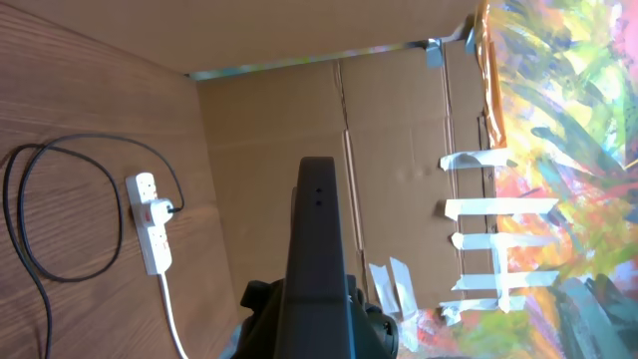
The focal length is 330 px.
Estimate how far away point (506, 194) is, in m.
0.967
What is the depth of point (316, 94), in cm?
96.9
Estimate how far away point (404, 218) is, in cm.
99.9
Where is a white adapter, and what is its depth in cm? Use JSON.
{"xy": [152, 214], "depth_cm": 61.4}
